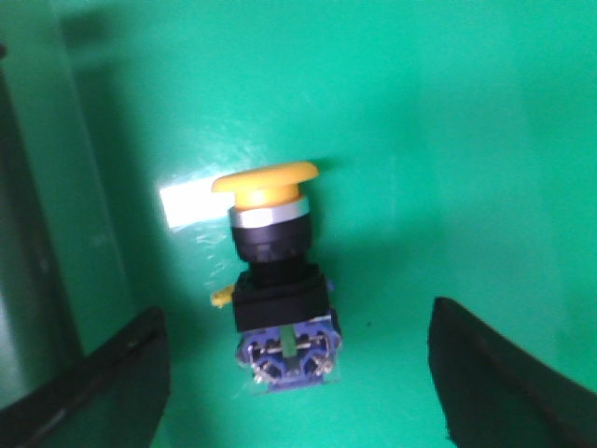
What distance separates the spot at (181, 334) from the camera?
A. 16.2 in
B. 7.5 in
B
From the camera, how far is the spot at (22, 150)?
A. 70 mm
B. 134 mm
B
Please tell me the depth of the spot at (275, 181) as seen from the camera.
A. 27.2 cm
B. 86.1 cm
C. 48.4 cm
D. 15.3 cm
D
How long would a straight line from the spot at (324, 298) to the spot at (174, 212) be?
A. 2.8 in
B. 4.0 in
A
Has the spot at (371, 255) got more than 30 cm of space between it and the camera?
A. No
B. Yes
A
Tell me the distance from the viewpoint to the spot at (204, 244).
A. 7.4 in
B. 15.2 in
A
